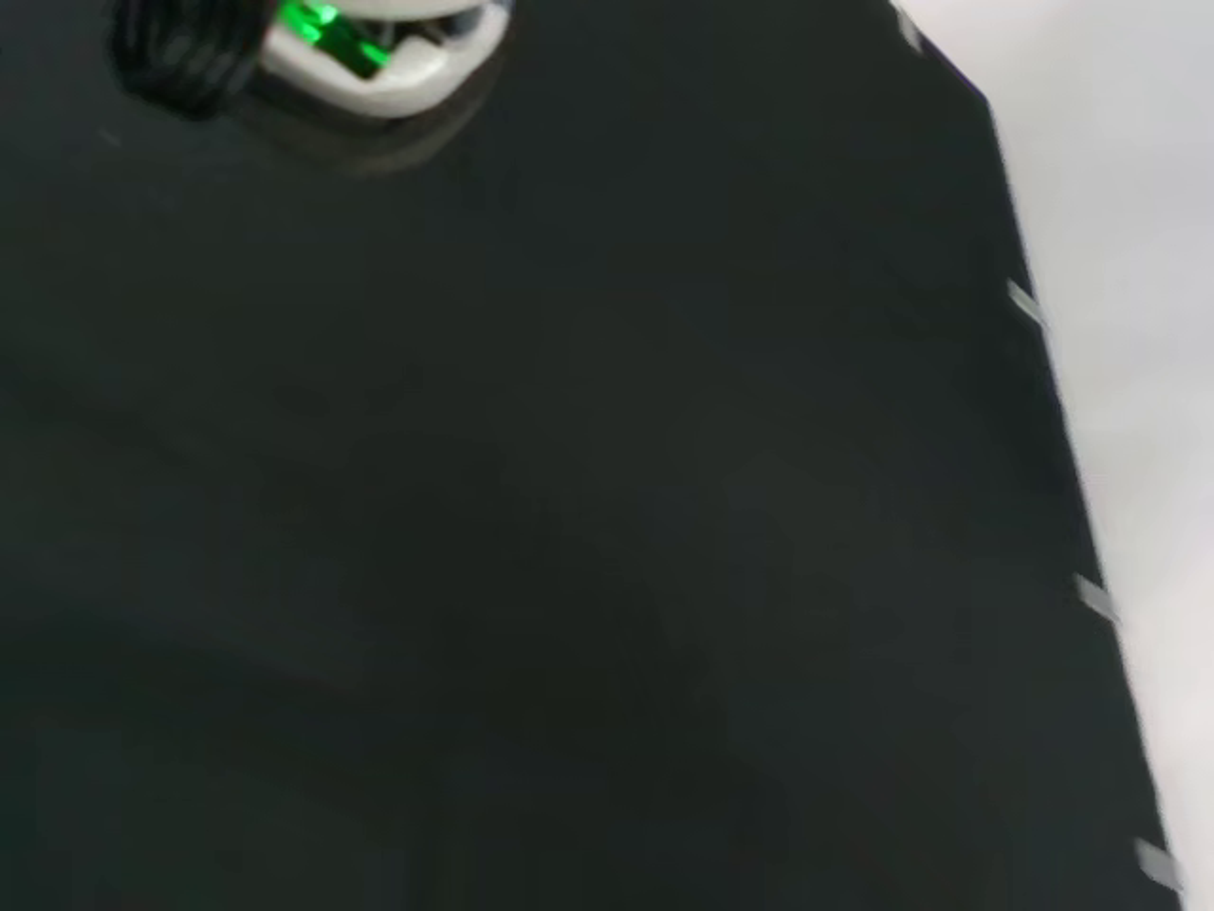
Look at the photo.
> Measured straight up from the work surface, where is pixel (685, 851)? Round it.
0 centimeters
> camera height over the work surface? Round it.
31 centimeters
